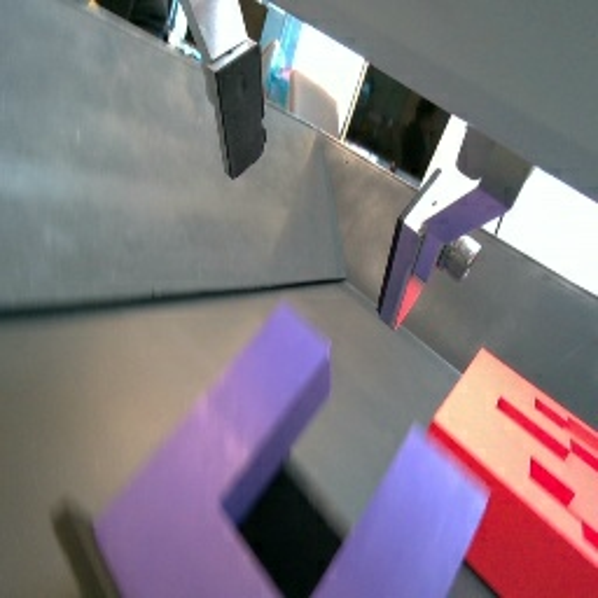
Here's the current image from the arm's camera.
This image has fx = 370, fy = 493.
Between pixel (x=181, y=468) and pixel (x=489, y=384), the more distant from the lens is pixel (x=489, y=384).
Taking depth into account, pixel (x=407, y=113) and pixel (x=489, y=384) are 227.7 centimetres apart.
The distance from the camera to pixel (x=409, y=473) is 12.8 centimetres.
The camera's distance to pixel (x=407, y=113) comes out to 233.8 centimetres.
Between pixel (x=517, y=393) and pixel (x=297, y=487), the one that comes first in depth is pixel (x=297, y=487).
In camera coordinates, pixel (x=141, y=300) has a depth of 30.8 centimetres.
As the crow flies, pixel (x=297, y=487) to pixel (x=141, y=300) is 20.7 centimetres.
